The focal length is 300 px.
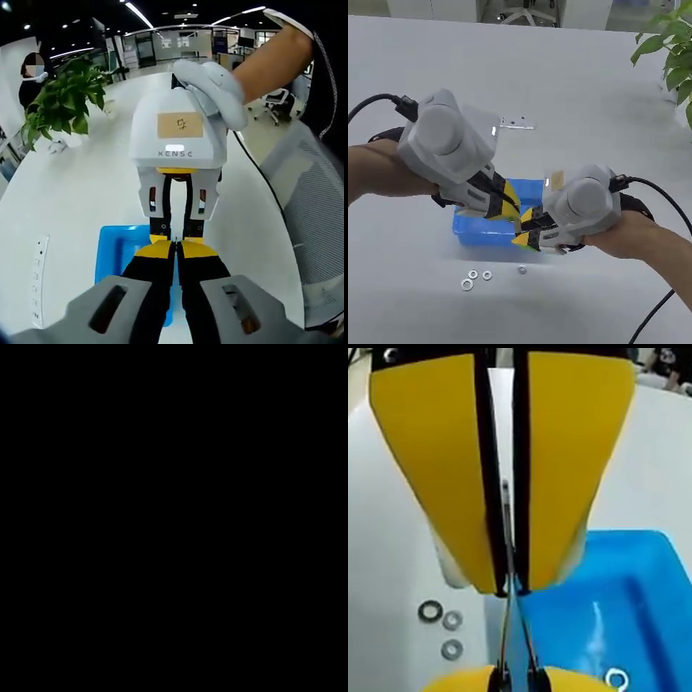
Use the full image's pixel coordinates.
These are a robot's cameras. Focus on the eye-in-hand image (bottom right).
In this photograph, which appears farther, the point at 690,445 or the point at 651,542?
the point at 690,445

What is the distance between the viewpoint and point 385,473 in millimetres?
330

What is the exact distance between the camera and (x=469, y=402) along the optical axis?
0.166ft

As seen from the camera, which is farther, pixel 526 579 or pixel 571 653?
pixel 571 653

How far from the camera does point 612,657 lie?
0.195 metres

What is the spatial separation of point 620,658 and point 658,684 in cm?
3.7

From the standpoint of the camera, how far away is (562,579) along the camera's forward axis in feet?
0.205

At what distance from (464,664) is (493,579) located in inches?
6.13

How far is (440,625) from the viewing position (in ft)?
0.671

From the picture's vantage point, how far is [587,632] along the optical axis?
209 mm

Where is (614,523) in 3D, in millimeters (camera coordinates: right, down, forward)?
(98, 3, 303)

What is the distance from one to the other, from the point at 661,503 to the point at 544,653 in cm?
23.9

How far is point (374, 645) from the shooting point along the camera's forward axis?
184mm

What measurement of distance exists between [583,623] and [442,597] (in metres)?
0.110

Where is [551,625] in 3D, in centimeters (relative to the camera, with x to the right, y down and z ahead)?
(2.3, 7.8, 21.1)

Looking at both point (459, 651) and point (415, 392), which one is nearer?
point (415, 392)

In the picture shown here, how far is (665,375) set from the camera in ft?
6.025
